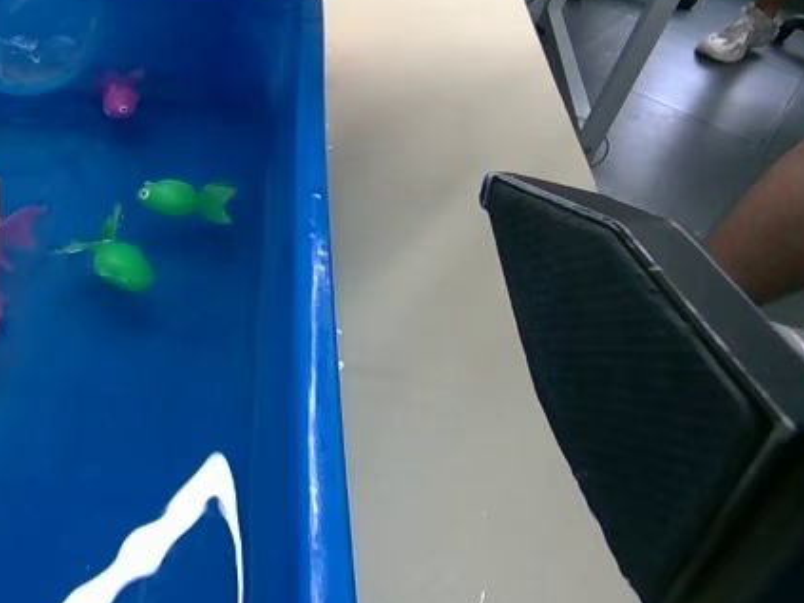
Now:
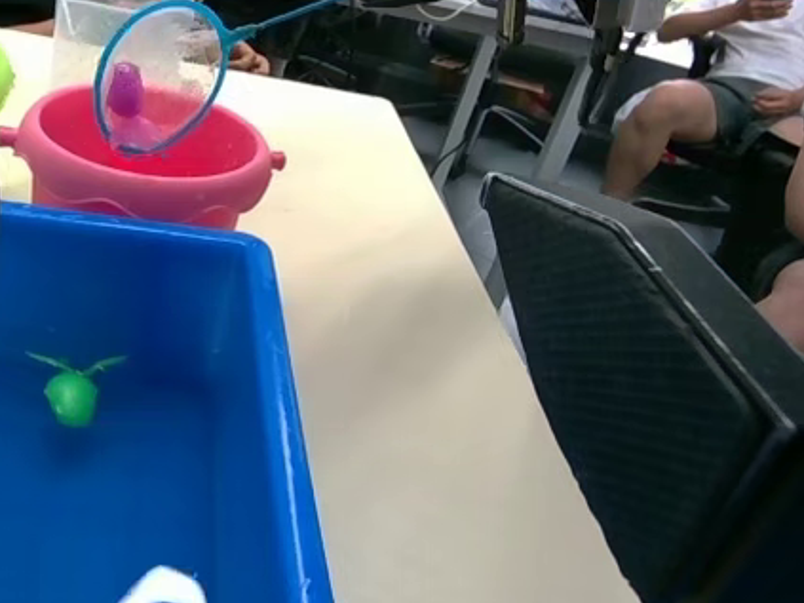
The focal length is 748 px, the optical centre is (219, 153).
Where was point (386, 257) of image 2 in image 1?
[454, 32]
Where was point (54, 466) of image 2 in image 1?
[145, 163]
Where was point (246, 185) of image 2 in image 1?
out of view
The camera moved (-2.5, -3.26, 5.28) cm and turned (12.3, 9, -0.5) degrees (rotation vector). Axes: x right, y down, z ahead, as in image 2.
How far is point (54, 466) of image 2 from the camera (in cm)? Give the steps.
Same point in image 1: (145, 163)
Lens distortion: small
With the camera's turn undone = (145, 163) rotated by (-12.3, -9, 0.5) degrees = (18, 328)
Disparity in y = 328 − 466 = -138 px
Pixels from centre = 328 − 153 = 175 px
Depth = (focal length × move down − pixels from centre × move ahead) / disparity = (748 × (-3.26) − 175 × 5.28) / (-138) = (-2438.48 − 924) / (-138) = -3362.48 / (-138) = 24.4 cm
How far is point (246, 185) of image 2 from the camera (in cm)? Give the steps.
Same point in image 1: out of view, so can't triangulate
Depth by eye ≈ 31.0 cm
